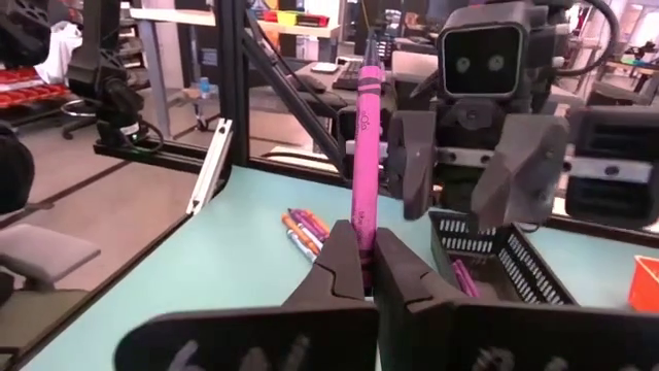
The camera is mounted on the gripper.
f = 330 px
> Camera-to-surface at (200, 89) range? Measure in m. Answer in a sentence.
I'd estimate 2.54 m.
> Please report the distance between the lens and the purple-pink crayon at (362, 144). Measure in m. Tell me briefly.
About 0.11 m.
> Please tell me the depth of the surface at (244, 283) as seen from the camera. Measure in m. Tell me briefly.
Roughly 0.36 m from the viewpoint.
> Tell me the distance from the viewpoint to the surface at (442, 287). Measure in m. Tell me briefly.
Around 0.07 m.
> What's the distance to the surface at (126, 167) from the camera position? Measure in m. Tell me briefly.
2.30 m, roughly.
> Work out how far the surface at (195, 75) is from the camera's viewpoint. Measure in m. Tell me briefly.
Roughly 2.67 m.
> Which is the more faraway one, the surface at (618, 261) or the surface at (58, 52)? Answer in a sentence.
The surface at (58, 52), it's more distant.
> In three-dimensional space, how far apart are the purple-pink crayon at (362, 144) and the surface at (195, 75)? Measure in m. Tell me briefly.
Best guess: 2.94 m.
